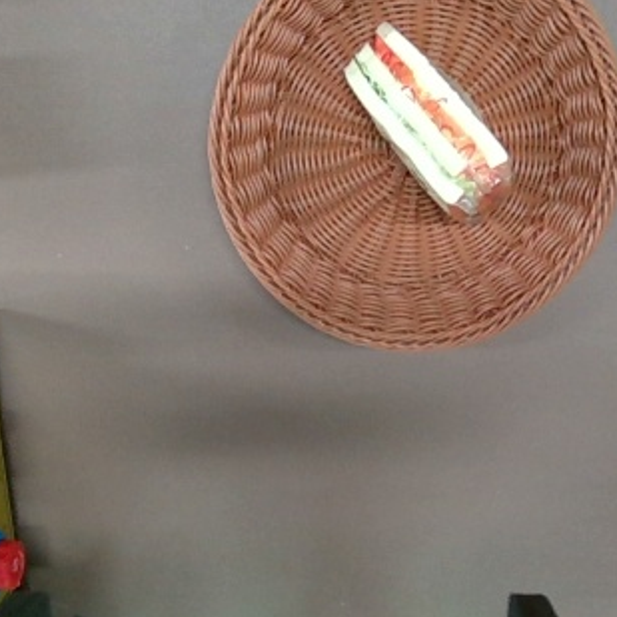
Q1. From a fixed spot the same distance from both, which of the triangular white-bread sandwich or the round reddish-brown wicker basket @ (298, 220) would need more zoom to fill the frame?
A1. The triangular white-bread sandwich.

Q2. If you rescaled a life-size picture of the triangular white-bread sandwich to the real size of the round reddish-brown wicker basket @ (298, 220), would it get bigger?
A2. Yes.

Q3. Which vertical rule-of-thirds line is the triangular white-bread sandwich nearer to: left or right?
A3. Right.

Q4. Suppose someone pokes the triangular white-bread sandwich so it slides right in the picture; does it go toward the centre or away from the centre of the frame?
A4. Away from the centre.

